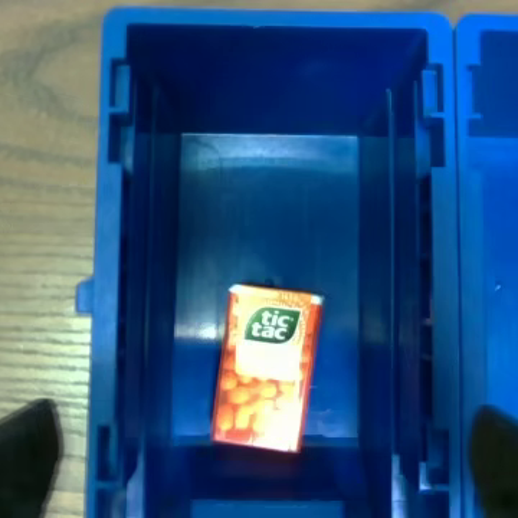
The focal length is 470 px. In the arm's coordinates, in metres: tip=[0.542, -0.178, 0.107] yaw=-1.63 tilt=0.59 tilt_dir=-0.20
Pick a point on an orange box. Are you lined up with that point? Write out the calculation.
Orange box: pixel (272, 315)
Where the gripper would land: (248, 381)
Error right in the picture ~ 0.008 m
Error up in the picture ~ 0.024 m
Picture right, in the arm's axes = (cos(yaw), sin(yaw)) = (cos(-1.63), sin(-1.63)) = (-0.059, -0.998)
Picture up, in the arm's axes = (-sin(yaw), cos(yaw)) = (0.998, -0.059)
Move = error right * picture right + error up * picture up = 0.008 * (-0.059, -0.998) + 0.024 * (0.998, -0.059) = (0.023, -0.009) m
Goal = tip + move = (0.542, -0.178) + (0.023, -0.009) = (0.565, -0.187) m
Distance to move = sqrt(0.023**2 + (-0.009)**2) = 0.025 m
Lined up (within 0.02 m)? 0.025 >= 0.02, so no
